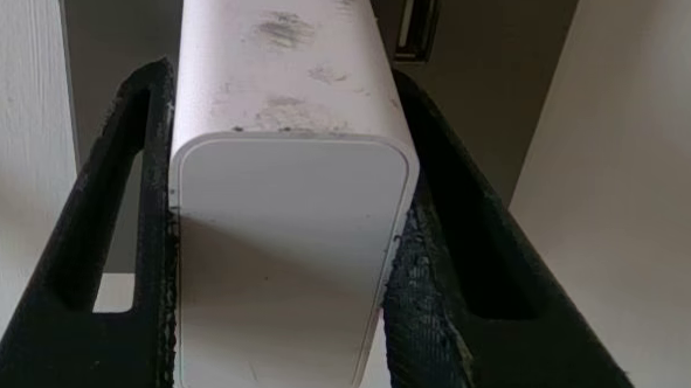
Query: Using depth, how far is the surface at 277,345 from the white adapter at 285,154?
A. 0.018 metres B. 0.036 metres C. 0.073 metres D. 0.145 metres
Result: B
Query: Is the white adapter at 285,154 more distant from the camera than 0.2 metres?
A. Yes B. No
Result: B
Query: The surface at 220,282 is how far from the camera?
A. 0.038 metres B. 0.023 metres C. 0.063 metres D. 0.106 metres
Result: D
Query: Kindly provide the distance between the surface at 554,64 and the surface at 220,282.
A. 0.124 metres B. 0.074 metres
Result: B
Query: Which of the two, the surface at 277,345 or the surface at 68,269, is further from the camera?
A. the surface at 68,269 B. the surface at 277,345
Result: B
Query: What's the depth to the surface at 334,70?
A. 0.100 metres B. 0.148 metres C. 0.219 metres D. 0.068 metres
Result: A
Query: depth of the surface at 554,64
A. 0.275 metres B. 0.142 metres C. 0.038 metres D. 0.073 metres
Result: B
